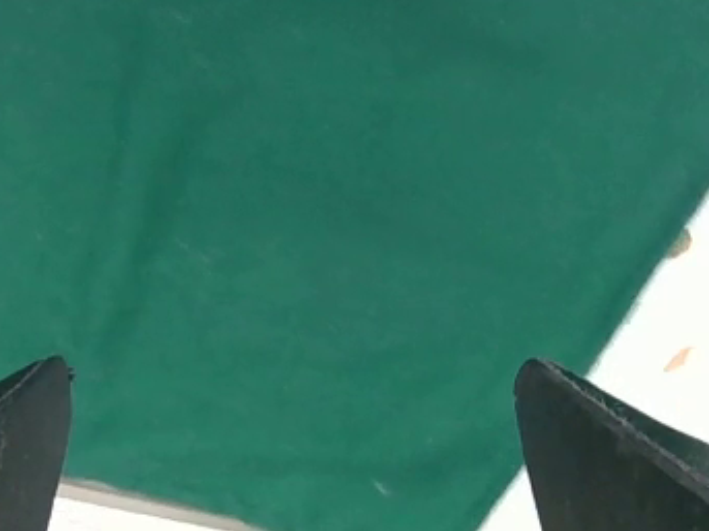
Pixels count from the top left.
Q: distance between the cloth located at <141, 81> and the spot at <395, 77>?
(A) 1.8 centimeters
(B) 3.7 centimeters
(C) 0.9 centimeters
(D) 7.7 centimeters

D

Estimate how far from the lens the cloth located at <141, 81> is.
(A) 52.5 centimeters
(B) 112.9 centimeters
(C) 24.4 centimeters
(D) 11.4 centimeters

C

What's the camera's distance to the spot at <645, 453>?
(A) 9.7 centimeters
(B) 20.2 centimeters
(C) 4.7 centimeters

A

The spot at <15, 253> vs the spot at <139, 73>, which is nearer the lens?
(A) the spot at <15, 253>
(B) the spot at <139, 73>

B

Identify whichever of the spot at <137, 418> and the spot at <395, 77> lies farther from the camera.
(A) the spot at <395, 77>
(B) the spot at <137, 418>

B

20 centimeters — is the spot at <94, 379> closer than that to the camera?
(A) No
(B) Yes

A

